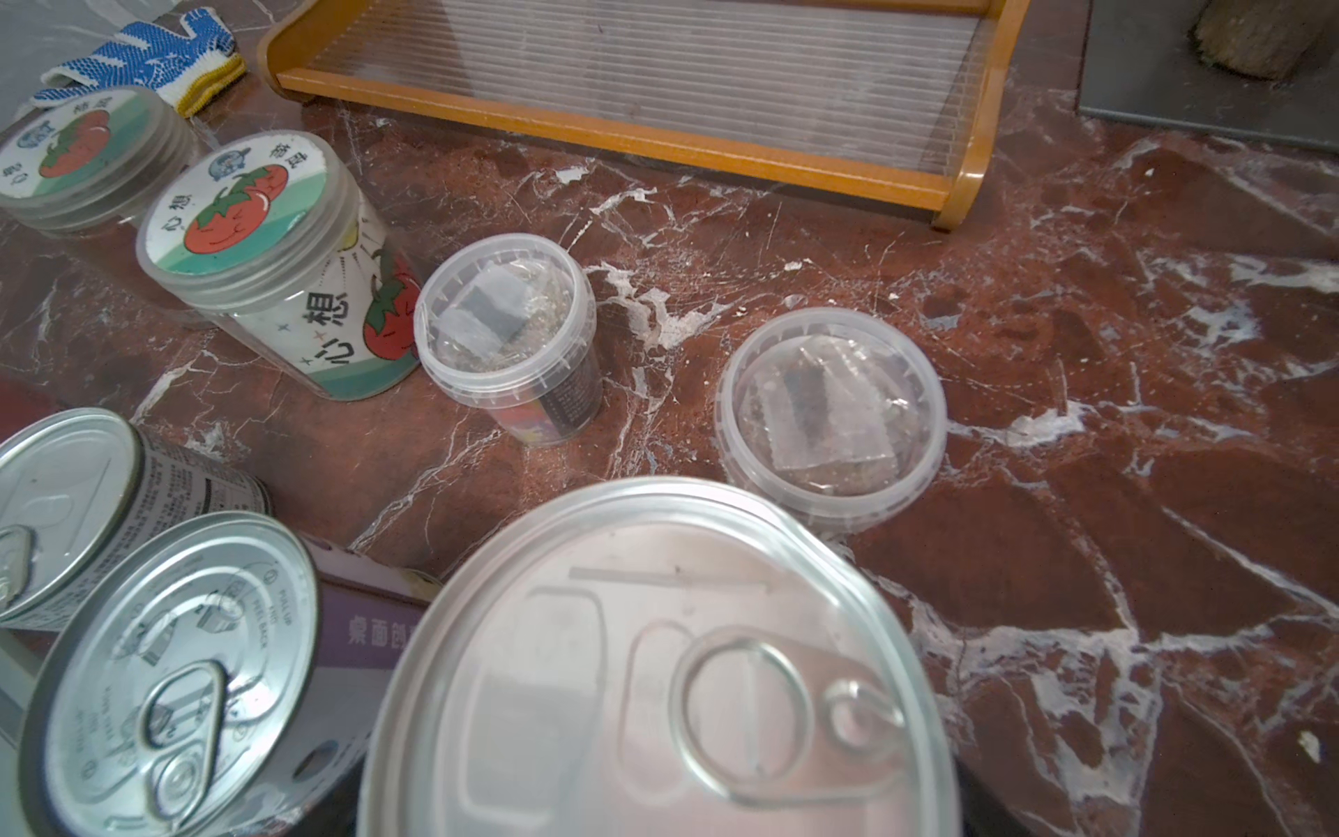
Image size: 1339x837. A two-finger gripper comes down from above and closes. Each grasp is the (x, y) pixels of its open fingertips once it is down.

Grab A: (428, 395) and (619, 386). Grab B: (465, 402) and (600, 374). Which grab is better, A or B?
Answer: A

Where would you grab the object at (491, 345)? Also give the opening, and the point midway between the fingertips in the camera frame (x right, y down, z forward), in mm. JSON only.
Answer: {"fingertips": [[436, 416], [616, 304]], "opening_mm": 90, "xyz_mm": [-55, -26, 206]}

